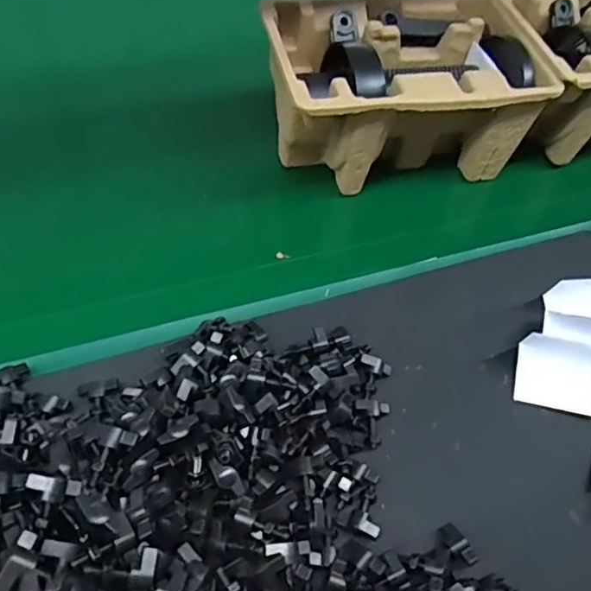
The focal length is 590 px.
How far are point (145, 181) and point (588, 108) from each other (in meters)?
0.76

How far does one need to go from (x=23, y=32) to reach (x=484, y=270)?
0.83m

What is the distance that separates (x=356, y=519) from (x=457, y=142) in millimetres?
358

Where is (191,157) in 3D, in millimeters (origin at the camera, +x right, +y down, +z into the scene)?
(-183, -242, 1051)

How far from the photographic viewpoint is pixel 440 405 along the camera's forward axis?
408 mm

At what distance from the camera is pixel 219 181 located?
1066 millimetres

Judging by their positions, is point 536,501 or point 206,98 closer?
point 536,501

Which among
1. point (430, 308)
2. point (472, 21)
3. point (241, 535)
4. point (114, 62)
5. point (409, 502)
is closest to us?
point (241, 535)

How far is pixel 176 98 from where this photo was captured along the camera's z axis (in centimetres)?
101.4

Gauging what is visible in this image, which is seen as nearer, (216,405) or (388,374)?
(216,405)

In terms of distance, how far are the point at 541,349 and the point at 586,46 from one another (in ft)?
0.95

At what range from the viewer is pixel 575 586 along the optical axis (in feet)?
1.16

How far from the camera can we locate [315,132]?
0.50m

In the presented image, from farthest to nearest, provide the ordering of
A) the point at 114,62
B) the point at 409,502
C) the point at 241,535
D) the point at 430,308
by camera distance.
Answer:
the point at 114,62, the point at 430,308, the point at 409,502, the point at 241,535

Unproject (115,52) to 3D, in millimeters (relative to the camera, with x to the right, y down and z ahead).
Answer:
(-291, -393, 972)

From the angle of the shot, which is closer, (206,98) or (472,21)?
(472,21)

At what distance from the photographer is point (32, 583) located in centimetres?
24.2

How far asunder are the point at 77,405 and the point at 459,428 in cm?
25.2

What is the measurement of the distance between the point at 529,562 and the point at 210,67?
90.0 centimetres

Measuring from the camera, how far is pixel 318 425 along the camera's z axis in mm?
371

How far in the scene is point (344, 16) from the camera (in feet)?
1.63

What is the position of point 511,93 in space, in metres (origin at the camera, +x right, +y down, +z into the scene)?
(0.166, -0.155, 0.456)

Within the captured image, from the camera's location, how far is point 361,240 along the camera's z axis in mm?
610
